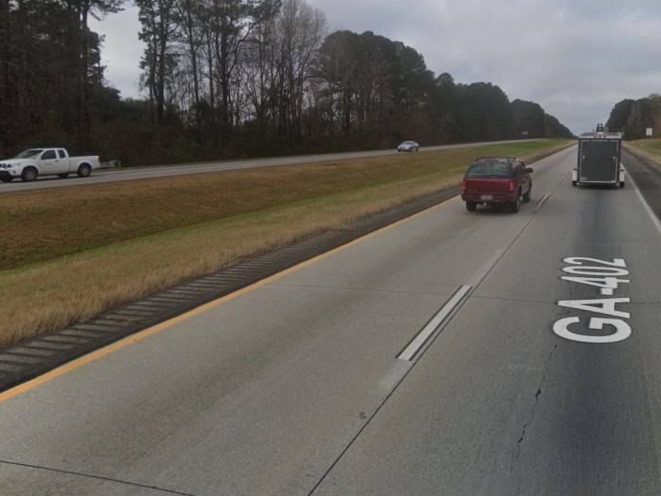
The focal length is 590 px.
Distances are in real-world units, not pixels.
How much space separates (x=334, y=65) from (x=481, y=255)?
233 ft

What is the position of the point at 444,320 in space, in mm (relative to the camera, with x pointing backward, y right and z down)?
(-7147, 1391, 884)

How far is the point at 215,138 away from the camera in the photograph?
61.1 m

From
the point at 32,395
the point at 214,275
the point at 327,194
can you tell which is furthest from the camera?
the point at 327,194

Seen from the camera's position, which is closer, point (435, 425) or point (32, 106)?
point (435, 425)

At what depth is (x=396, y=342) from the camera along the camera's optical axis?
6.39m

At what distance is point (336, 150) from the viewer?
7314 centimetres

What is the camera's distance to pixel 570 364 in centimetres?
562

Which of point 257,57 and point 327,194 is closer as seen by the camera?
point 327,194

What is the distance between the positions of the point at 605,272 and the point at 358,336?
17.2ft

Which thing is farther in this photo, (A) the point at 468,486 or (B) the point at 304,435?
(B) the point at 304,435

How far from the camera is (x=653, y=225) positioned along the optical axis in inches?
589

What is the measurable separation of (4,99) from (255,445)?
46805 mm

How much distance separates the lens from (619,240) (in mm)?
12726

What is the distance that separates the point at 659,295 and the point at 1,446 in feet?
26.3

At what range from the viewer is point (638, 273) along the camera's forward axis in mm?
9530

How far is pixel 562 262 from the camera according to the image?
10462 millimetres

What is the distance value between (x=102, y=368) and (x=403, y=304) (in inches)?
150

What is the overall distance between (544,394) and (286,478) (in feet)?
7.91

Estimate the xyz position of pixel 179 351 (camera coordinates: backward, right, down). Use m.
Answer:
(-6.22, -1.55, 1.07)

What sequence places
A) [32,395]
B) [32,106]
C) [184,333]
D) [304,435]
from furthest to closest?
[32,106] → [184,333] → [32,395] → [304,435]

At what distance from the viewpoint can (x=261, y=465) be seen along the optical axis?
156 inches

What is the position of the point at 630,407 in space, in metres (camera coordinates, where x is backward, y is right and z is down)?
(-4.68, 2.43, 1.29)
